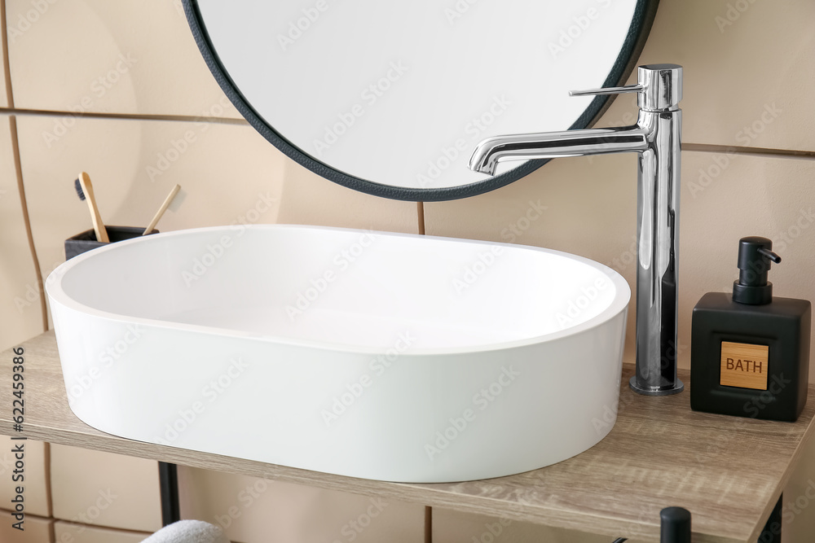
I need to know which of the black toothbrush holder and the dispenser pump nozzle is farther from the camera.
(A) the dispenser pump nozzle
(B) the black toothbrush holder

B

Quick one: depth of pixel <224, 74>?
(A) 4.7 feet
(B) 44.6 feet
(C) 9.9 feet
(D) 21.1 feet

A

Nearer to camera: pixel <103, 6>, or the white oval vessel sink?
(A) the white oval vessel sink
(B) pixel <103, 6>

A

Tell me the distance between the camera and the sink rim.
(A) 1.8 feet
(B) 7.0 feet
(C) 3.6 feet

C

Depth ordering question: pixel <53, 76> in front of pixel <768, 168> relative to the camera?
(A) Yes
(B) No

B

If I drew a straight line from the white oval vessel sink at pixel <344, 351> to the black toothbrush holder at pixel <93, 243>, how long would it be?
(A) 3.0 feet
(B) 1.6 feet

B

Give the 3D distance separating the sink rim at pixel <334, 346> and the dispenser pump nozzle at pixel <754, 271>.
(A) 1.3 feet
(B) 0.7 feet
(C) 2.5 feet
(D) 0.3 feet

A

